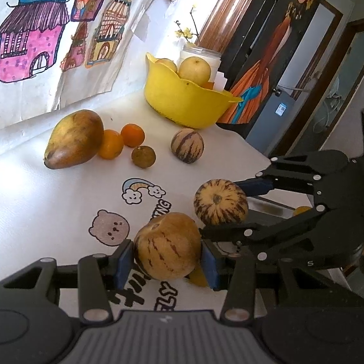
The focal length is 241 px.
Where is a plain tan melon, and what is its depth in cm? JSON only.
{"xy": [168, 250], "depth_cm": 13.4}
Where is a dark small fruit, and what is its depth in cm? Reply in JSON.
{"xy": [143, 156], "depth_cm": 27.7}
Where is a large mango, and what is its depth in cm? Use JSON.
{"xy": [75, 139], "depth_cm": 20.6}
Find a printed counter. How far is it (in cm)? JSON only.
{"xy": [2, 209], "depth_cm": 15.1}
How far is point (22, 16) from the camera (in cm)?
12.1
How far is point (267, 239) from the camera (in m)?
0.17
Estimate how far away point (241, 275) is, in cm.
8.1
